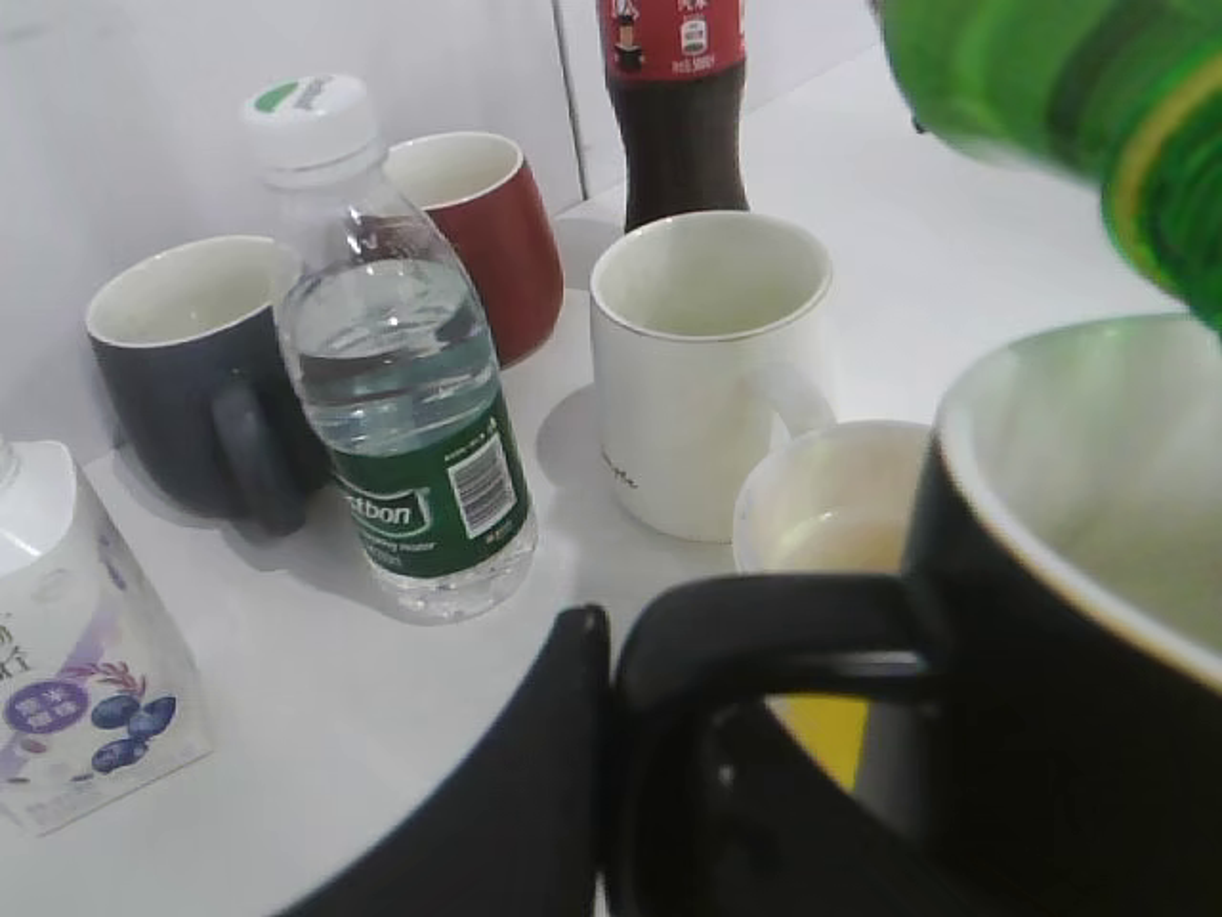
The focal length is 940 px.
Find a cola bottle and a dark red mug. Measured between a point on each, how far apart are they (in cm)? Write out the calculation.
Cola bottle: pixel (678, 98), depth ≈ 38.6 cm
Dark red mug: pixel (480, 230), depth ≈ 39.0 cm
Gap in the image plane ≈ 9.8 cm
Depth gap = 39.0 − 38.6 = 0.4 cm
Total distance = √(gap in the image plane² + depth gap²) = √(9.8² + 0.4²) = 9.8 cm
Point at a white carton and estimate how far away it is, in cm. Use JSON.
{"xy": [86, 652], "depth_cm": 25.2}
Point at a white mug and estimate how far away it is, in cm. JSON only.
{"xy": [707, 365], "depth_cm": 28.7}
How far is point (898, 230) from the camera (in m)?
0.478
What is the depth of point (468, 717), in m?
0.289
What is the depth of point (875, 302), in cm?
43.3
